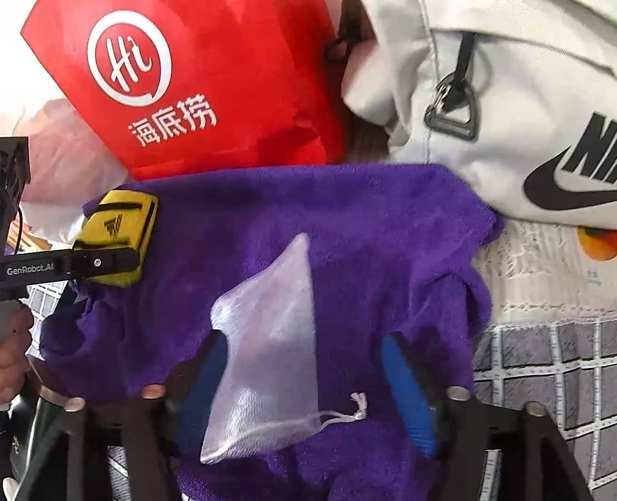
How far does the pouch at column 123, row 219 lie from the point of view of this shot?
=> Approximately 22.6 cm
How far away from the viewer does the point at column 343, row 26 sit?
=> Approximately 17.7 cm
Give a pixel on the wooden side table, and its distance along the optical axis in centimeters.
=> I can't see the wooden side table here.
